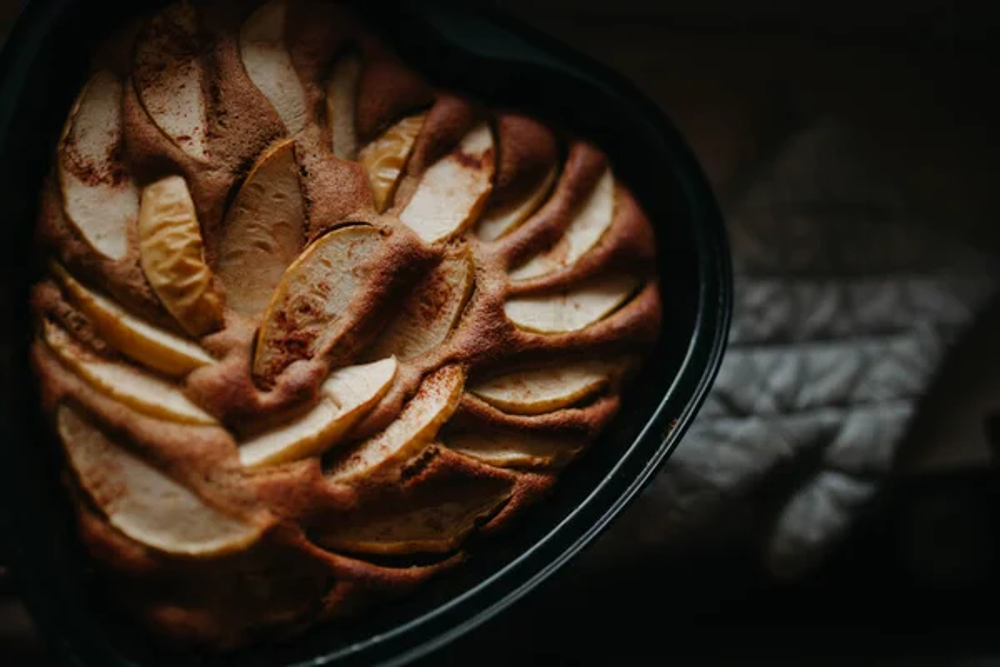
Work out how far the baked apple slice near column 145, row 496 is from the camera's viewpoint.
~43cm
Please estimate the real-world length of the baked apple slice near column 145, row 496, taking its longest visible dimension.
~7cm
